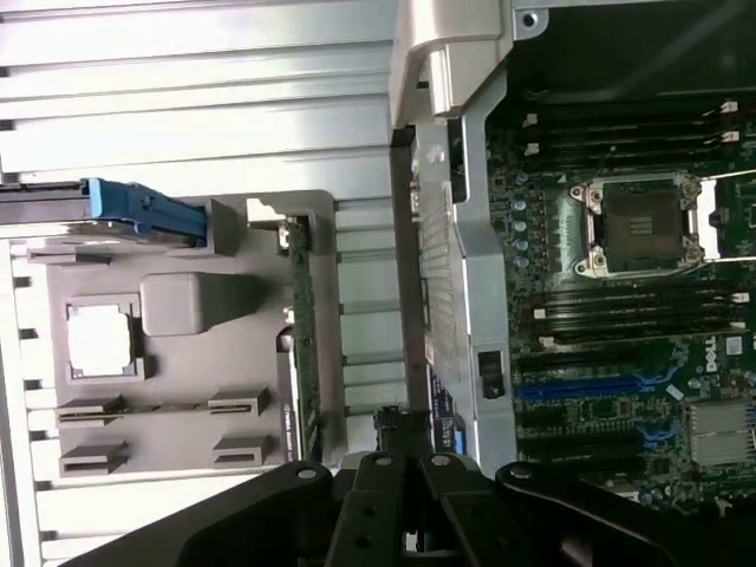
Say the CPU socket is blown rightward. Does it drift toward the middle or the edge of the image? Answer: the edge
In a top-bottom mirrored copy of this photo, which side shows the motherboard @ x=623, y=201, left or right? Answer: right
